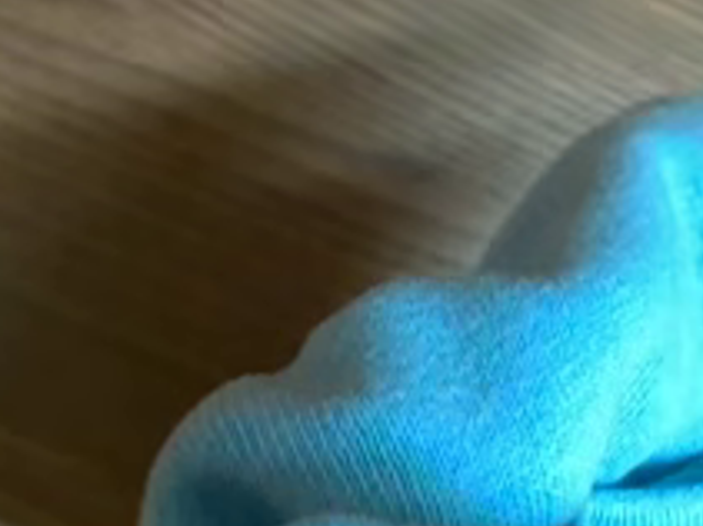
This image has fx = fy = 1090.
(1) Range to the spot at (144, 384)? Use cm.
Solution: From where the picture was taken, the spot at (144, 384) is about 31.4 cm away.
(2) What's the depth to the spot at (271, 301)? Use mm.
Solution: The z-distance from the camera to the spot at (271, 301) is 320 mm.
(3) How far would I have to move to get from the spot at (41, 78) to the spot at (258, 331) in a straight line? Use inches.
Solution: The real-world distance between the spot at (41, 78) and the spot at (258, 331) is approximately 3.7 in.
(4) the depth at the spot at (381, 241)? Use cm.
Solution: The distance between the lens and the spot at (381, 241) is 32.4 cm.
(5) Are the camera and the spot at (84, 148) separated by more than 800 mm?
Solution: Nope
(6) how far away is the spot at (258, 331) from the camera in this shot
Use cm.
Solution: The range from the camera to the spot at (258, 331) is 31.9 cm.
